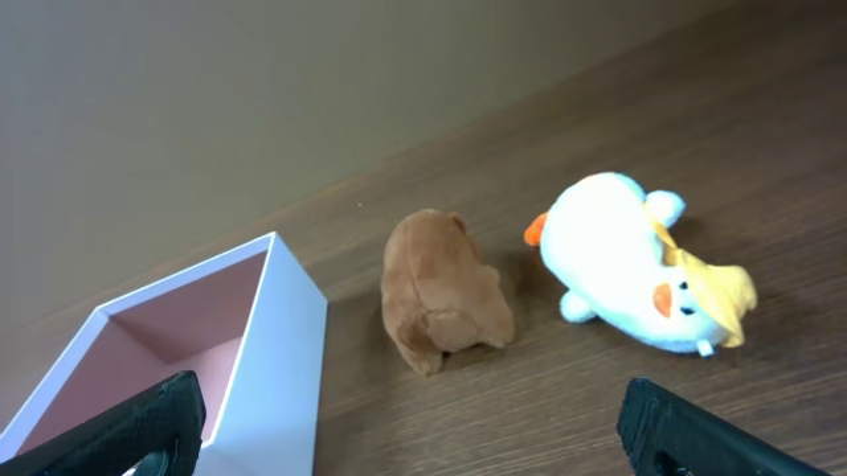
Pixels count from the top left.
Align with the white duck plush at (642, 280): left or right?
Right.

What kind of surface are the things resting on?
A dark brown wooden surface

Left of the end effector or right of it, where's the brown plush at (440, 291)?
Right.

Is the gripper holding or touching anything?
The gripper doesn't appear to be holding anything.

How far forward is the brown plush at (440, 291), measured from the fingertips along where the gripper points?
0.151 m.

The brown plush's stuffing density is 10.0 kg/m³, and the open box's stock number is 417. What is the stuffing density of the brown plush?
10.0 kg/m³

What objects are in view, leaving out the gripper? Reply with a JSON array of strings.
["brown plush toy", "white plush toy with a yellow hat", "white open box"]

